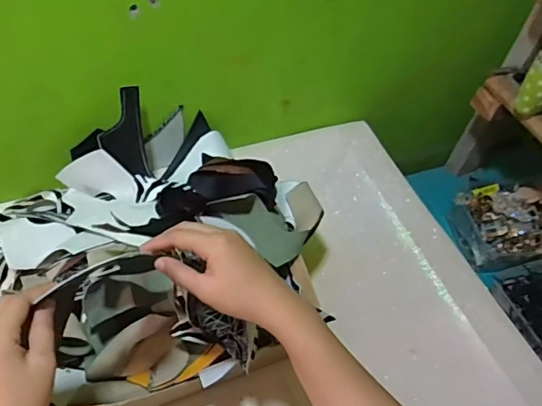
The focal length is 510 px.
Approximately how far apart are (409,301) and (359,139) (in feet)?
0.991

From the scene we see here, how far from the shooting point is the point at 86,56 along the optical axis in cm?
63.6

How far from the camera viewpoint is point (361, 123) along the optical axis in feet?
2.986

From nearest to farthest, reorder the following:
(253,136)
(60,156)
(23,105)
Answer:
(23,105)
(60,156)
(253,136)

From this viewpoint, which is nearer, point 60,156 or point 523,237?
point 60,156

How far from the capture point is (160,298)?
0.570 meters

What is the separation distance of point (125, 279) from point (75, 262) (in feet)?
0.285

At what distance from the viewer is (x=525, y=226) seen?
906 mm

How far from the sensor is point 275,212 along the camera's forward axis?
0.629 m

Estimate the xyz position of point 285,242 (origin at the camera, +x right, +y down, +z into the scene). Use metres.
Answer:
(0.014, 0.050, 0.617)

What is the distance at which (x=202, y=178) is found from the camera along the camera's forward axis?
63.6 cm

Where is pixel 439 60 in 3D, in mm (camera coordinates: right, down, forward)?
(272, -228, 935)

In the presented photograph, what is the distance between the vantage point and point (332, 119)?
925 millimetres

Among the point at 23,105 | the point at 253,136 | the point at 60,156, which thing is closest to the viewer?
the point at 23,105

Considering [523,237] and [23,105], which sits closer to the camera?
[23,105]

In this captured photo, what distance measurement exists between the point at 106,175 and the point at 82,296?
0.219m

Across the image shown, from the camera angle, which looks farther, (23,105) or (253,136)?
(253,136)

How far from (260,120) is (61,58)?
0.326 m

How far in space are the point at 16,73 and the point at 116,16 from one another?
139 millimetres

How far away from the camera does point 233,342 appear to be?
514 mm

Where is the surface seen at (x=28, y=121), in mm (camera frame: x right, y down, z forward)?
(-324, -106, 665)

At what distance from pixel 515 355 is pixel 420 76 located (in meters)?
0.495

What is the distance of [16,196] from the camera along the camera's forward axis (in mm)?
735
